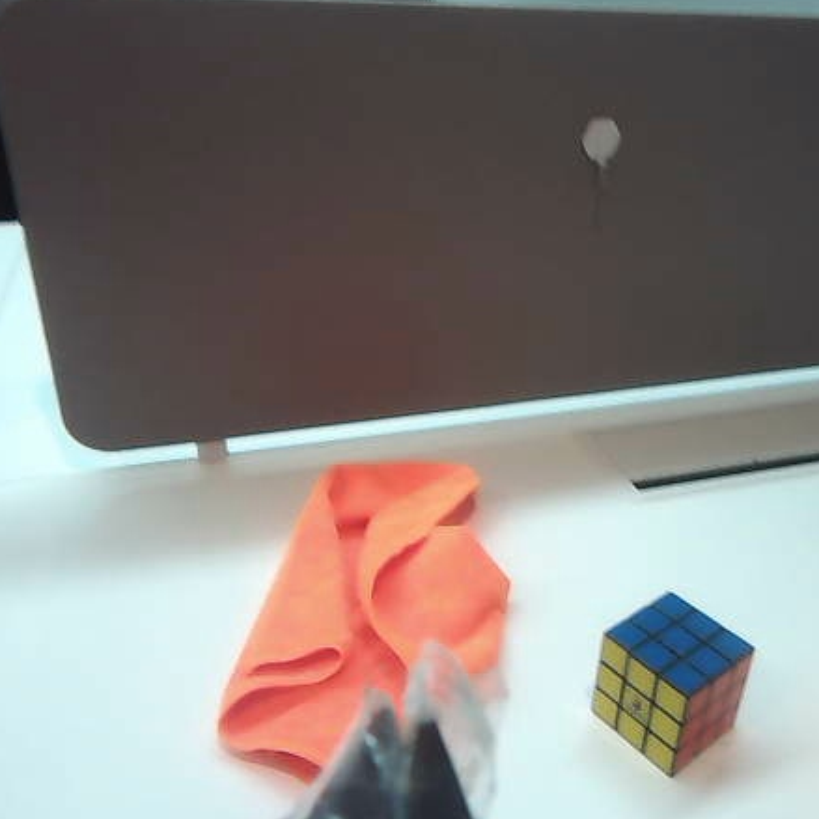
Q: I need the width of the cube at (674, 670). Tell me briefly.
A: Approximately 8.6 cm.
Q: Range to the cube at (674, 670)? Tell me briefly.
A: The depth is 43.2 cm.
